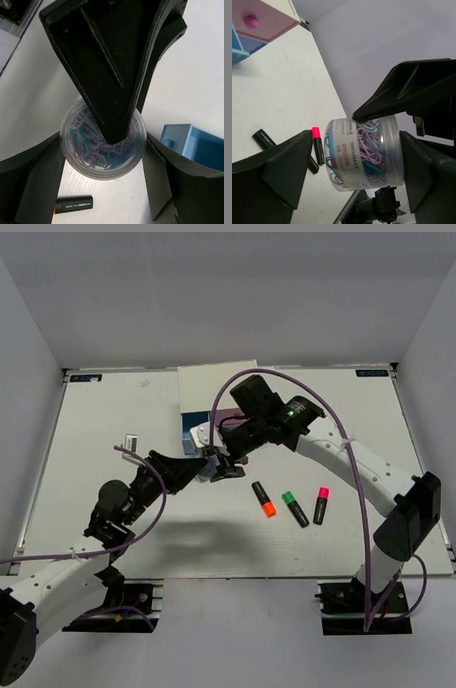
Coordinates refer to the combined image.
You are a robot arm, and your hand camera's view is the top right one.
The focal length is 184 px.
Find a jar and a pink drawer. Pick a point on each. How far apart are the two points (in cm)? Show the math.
Jar: pixel (364, 154), depth ~ 12.6 cm
Pink drawer: pixel (259, 19), depth ~ 28.3 cm
Difference across the image ~ 23.8 cm
Depth difference = 28.3 - 12.6 = 15.7 cm
Distance = sqrt(difference across the image**2 + depth difference**2) = sqrt(23.8**2 + 15.7**2) = 28.5 cm
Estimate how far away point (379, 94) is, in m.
0.161
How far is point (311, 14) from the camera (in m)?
0.818
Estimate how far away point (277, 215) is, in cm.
9.1
